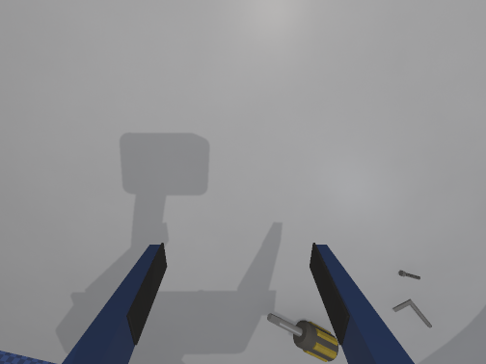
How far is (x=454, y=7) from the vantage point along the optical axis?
0.435 feet

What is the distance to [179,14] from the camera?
0.13 metres

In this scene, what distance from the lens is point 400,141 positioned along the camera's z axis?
161 millimetres

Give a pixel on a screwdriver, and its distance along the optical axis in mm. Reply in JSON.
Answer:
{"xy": [310, 338], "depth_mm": 208}

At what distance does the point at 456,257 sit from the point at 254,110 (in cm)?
21.2

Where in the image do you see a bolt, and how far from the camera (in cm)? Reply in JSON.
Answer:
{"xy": [408, 274], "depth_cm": 20.7}

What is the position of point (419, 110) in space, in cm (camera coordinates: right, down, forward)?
(11.1, -4.5, 15.4)

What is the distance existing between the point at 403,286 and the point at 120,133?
0.864ft

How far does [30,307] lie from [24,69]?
0.20 metres

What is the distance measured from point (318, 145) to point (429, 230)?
12.1cm

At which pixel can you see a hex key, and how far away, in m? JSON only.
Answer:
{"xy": [414, 308], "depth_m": 0.225}

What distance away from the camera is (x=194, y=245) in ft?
0.61

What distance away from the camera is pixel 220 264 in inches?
7.74

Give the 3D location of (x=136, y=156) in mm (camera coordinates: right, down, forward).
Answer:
(-71, -17, 156)

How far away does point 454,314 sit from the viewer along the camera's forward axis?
0.774ft

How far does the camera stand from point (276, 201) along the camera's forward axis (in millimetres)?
175

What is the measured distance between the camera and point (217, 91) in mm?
143
